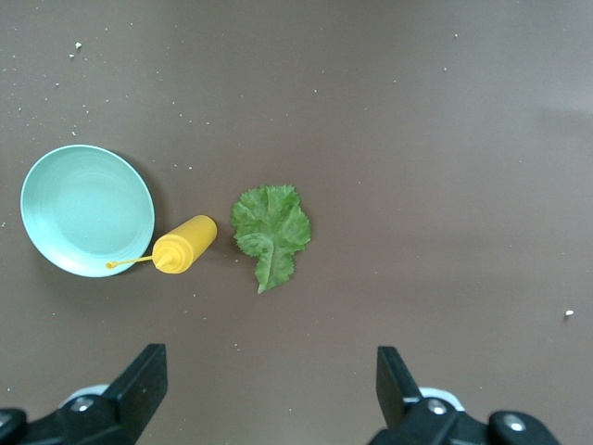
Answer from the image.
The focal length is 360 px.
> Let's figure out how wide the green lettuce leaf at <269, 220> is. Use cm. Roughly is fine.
11
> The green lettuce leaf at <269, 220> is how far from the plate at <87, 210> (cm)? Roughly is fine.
28
